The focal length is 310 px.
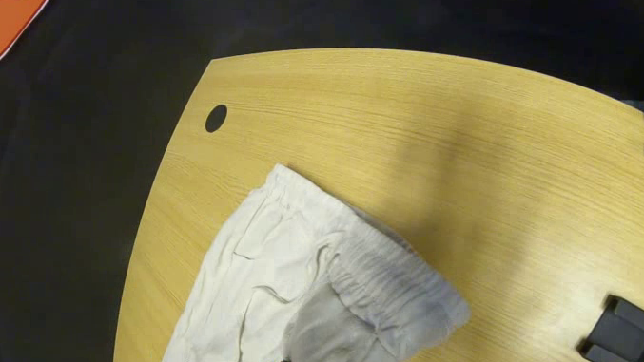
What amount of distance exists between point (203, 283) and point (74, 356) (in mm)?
536

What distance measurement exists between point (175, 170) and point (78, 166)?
0.189 metres

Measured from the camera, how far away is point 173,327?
1.315 feet

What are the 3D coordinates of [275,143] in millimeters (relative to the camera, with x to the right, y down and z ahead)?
(-59, -55, 390)

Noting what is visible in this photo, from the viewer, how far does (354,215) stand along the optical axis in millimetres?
277

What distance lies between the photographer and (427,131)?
0.282 meters

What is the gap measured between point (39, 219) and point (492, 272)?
654mm

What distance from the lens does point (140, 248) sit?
1.737 feet

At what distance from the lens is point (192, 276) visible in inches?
15.83

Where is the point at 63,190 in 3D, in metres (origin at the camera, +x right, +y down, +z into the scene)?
(-0.453, -0.008, 0.401)

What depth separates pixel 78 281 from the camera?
448mm

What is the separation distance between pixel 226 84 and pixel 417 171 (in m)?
0.401

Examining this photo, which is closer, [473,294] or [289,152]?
[473,294]

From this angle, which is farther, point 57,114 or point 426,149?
point 57,114

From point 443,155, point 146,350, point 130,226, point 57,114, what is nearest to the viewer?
point 443,155

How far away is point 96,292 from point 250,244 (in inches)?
18.13

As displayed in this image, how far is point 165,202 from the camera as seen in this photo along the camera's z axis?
0.512 m

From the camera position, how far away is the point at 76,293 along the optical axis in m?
0.443

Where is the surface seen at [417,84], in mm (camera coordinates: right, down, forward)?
(102, -121, 305)

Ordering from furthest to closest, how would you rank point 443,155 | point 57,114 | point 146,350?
1. point 146,350
2. point 57,114
3. point 443,155

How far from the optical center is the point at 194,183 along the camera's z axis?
46.9 centimetres

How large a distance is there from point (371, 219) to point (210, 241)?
245mm
